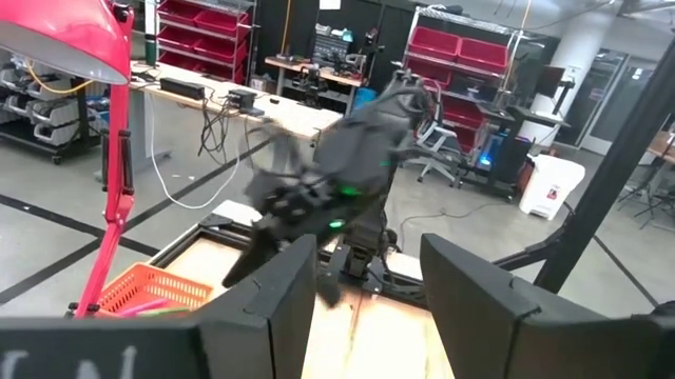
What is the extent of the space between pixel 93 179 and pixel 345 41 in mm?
3612

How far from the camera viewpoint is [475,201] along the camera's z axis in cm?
386.5

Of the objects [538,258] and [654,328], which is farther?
[538,258]

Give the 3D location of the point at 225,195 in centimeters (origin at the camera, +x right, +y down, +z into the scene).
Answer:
(-91.3, 2.2, 270.6)

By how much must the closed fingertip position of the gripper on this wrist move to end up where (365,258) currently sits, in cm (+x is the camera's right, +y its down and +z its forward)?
(4.4, 12.3, 62.6)

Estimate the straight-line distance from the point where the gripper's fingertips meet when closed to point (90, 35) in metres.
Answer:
0.311

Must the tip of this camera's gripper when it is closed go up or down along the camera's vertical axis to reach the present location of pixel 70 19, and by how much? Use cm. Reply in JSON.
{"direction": "up", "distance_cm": 15.6}

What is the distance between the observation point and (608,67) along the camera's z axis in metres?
4.377

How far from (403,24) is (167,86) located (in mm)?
3620

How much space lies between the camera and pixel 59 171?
2501 mm

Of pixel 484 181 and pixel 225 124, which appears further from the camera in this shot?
pixel 484 181

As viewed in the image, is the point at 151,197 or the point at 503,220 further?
the point at 503,220

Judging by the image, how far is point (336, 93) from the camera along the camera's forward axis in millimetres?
4811

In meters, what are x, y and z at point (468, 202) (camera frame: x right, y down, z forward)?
(1.429, 0.113, 3.791)

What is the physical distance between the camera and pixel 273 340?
60mm

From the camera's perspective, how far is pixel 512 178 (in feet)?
13.346

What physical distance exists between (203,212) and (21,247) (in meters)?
0.968

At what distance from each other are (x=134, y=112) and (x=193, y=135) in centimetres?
104.7

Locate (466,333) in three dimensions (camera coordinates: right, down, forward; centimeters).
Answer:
(2.9, 3.2, 7.7)

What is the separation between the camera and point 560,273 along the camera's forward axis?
0.639 m

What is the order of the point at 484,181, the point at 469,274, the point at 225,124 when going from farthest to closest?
the point at 484,181 > the point at 225,124 > the point at 469,274

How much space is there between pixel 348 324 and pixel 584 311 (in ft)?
2.100

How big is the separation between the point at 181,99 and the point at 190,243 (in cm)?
159.3

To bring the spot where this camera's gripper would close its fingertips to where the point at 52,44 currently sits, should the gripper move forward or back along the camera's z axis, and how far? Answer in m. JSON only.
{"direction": "forward", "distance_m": 0.156}

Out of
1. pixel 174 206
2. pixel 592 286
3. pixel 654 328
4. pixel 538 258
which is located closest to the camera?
pixel 654 328

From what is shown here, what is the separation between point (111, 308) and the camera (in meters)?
0.546

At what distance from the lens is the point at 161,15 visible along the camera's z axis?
490.3cm
